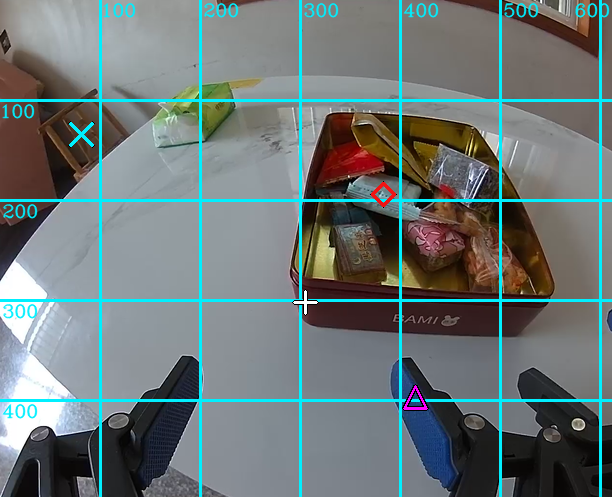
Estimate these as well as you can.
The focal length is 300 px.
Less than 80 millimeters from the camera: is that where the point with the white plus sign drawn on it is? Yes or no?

no

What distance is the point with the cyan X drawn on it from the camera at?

about 1186 millimeters

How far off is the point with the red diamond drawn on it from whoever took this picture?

about 217 millimeters

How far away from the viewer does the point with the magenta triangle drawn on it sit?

about 86 millimeters

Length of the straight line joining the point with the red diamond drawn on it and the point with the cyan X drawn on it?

about 1691 millimeters

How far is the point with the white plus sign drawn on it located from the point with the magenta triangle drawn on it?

about 101 millimeters

